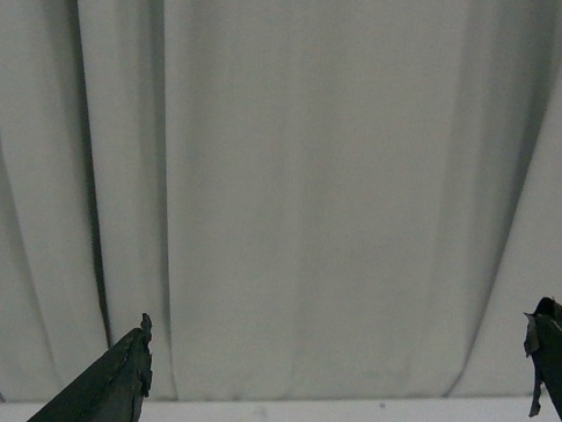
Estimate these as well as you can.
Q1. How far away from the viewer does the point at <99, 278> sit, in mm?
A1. The depth of the point at <99, 278> is 486 mm.

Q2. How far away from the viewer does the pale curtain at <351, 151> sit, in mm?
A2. The depth of the pale curtain at <351, 151> is 443 mm.

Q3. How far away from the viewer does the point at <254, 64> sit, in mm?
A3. The depth of the point at <254, 64> is 397 mm.

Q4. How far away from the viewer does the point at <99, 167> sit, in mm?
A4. The depth of the point at <99, 167> is 426 mm.

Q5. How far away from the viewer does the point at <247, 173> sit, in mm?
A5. The depth of the point at <247, 173> is 446 mm.

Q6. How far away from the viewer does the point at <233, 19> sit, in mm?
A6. The depth of the point at <233, 19> is 379 mm.

